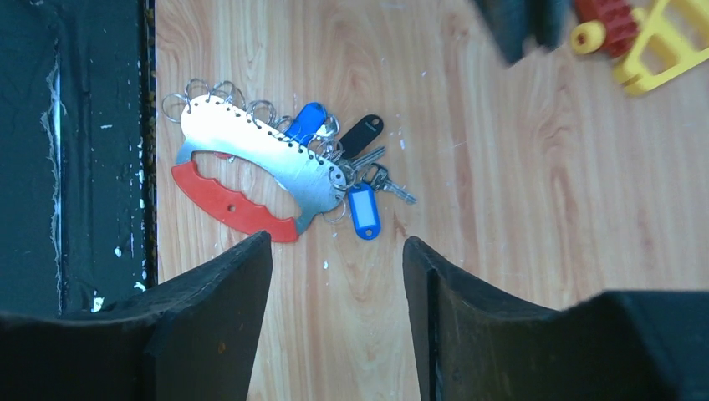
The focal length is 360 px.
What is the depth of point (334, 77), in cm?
32.1
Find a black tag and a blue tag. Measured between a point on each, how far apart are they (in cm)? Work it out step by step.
Black tag: pixel (365, 131), depth ≈ 31.4 cm
Blue tag: pixel (360, 195), depth ≈ 30.7 cm
Gap in the image plane ≈ 5.6 cm
Depth gap = 31.4 − 30.7 = 0.7 cm
Straight-line distance = √(gap in the image plane² + depth gap²) = √(5.6² + 0.7²) = 5.6 cm
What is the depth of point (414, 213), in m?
0.317
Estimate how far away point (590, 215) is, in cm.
33.4
